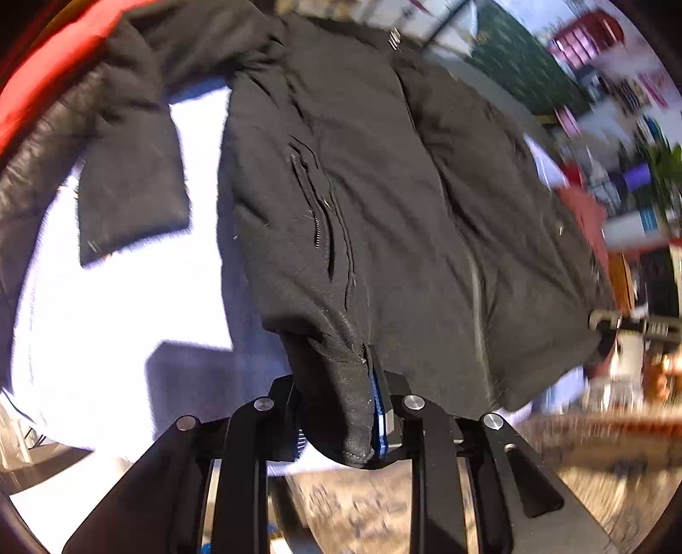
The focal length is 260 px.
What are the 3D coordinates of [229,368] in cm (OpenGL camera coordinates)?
(-9.3, -6.9, -19.7)

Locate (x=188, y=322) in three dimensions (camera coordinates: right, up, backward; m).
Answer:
(-0.128, -0.031, -0.191)

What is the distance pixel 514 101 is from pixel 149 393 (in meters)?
3.119

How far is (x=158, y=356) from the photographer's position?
0.575 feet

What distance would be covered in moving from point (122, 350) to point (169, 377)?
5.0 cm

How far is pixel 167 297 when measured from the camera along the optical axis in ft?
0.618

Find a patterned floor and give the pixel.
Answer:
[383, 502]

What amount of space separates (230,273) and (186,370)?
0.093 meters

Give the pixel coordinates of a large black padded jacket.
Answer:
(383, 191)

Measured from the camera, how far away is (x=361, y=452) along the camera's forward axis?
7.5 cm

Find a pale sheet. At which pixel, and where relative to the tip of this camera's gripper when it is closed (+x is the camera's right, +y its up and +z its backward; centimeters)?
[119,298], offset (-19.5, 2.3, -3.9)

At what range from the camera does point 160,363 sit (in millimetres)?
175

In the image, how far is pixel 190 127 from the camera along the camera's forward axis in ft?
0.676

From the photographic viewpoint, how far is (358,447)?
0.076 meters

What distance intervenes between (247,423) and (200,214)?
20.5 centimetres

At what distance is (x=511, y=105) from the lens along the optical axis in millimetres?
1628

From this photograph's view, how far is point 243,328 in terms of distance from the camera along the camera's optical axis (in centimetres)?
20.7
